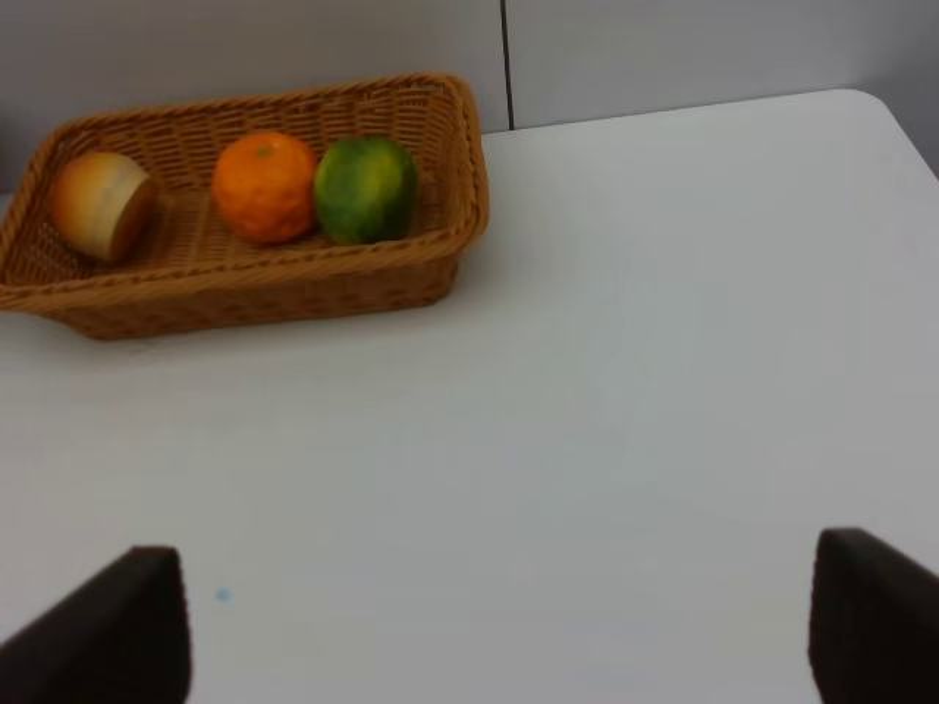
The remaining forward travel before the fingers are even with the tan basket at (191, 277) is 38 centimeters.
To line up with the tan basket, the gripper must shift left.
